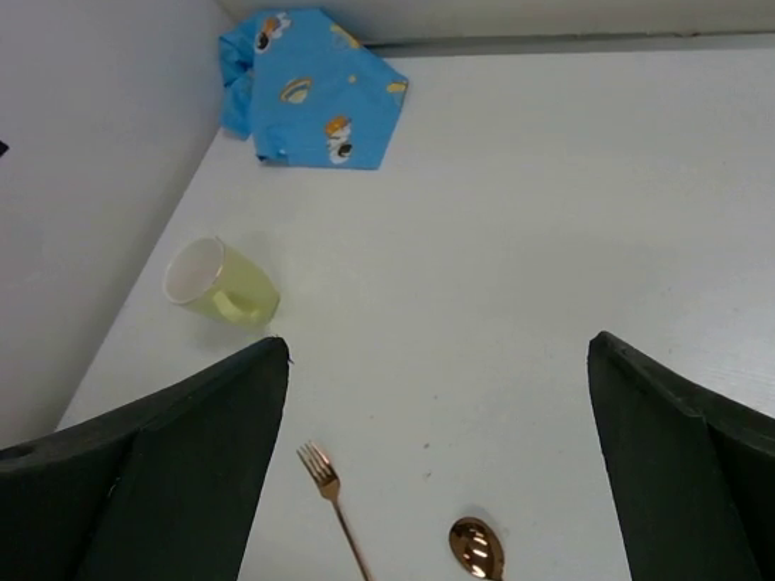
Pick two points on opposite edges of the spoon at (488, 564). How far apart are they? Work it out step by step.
Real span ≈ 2.9 cm
Edge pixels: (475, 574), (503, 553)
Span in the image = √((503 - 475)² + (574 - 553)²) = 35 px
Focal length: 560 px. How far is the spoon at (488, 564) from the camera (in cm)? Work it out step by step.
Depth = focal length · real span / span in the image = 560 · 2.9 / 35 = 46.4 cm
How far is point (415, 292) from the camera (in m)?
0.612
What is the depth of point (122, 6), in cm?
75.1
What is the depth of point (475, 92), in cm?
71.0
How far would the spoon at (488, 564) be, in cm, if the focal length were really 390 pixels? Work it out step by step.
Depth = focal length · real span / span in the image = 390 · 2.9 / 35 = 32.3 cm
